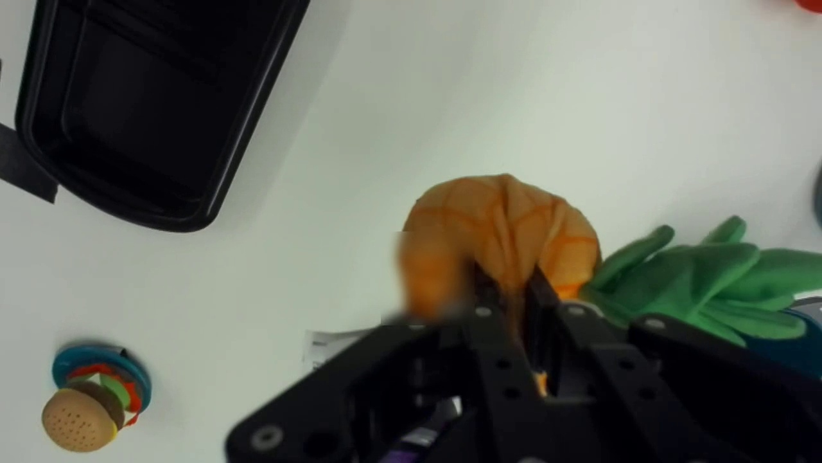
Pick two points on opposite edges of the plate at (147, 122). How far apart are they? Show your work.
Physical span ≈ 16.5 cm
Opposite edges: (25, 61), (257, 121)
Span in the image = sqrt((257 - 25)^2 + (121 - 61)^2) = 240 px
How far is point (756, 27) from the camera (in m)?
0.318
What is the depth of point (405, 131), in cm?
36.3
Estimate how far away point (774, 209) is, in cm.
38.0
